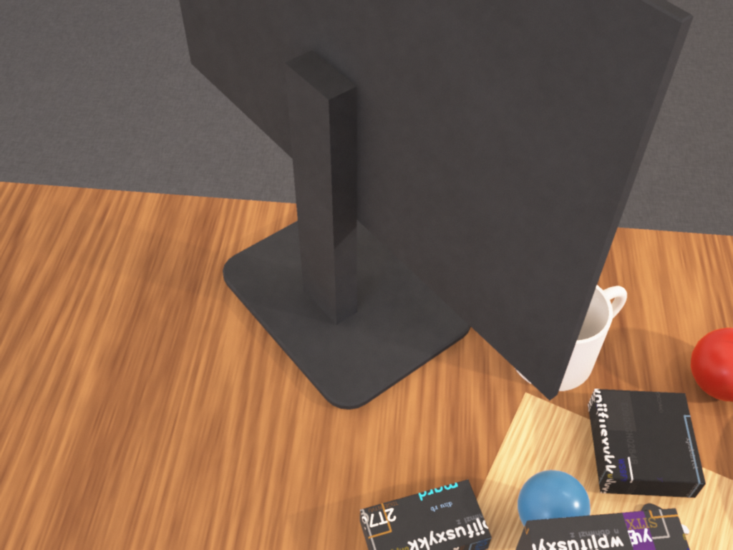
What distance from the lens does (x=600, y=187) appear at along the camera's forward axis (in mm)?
435

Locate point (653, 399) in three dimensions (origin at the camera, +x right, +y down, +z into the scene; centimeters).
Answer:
(25.0, 10.9, 71.2)

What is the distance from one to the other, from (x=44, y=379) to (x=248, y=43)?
0.359 metres

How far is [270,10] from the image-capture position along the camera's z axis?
2.094ft

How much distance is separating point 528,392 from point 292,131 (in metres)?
0.320

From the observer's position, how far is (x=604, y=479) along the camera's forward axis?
675 mm

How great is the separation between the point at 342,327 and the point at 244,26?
28.8cm

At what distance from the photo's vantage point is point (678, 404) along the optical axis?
2.327 feet

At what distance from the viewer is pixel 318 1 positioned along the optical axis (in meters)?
0.575

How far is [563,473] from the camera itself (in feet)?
2.123

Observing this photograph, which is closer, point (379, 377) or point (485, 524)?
point (485, 524)

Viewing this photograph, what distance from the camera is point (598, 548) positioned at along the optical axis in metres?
0.470

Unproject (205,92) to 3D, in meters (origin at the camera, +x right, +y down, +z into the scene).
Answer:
(-0.451, -0.513, 2.288)

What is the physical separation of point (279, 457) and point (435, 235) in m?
0.249

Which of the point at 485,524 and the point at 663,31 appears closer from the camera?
the point at 663,31

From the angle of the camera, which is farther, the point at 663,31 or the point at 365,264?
the point at 365,264

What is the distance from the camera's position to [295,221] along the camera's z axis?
87.1 cm

